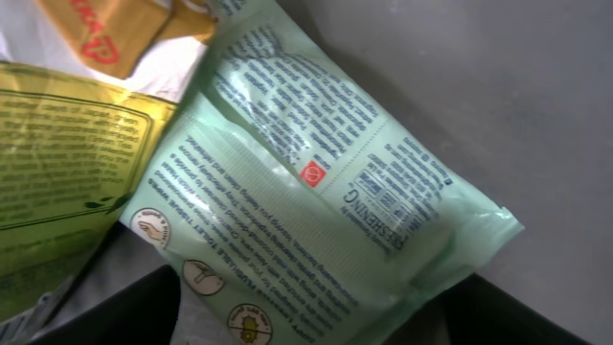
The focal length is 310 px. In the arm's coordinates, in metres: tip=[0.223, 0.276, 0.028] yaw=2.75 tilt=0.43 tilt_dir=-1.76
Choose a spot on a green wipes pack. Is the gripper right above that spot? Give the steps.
Green wipes pack: at (315, 210)
Where the gripper would land: (304, 284)
Error right in the picture ≈ 0.004 m
Error up in the picture ≈ 0.025 m
Picture right, in the arm's axes = (cos(yaw), sin(yaw)) = (cos(2.75), sin(2.75)) = (-0.924, 0.382)
Picture up, in the arm's axes = (-sin(yaw), cos(yaw)) = (-0.382, -0.924)
Move = error right × picture right + error up × picture up = 0.004 × (-0.924, 0.382) + 0.025 × (-0.382, -0.924) = (-0.013, -0.022) m
New position = tip + move = (0.223, 0.276) + (-0.013, -0.022) = (0.210, 0.254) m
Distance to move = √((-0.013)² + (-0.022)²) = 0.026 m
Lined up (within 0.02 m)? 0.026 ≥ 0.02, so no
